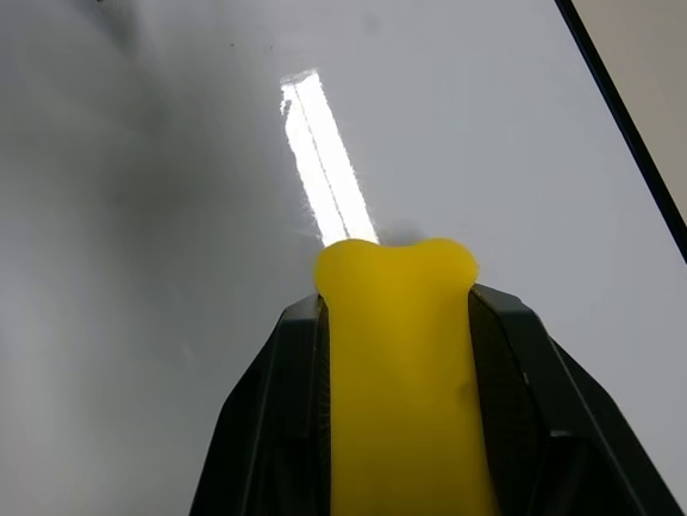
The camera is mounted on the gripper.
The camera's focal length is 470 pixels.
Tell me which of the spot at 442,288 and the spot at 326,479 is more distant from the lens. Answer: The spot at 442,288.
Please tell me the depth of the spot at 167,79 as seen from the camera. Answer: 12.6 centimeters.
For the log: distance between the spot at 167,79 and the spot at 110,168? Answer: 2.9 centimeters.
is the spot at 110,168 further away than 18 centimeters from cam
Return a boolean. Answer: False
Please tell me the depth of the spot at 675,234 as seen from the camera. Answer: 12.8 centimeters.
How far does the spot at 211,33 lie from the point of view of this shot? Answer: 13.0 centimeters.
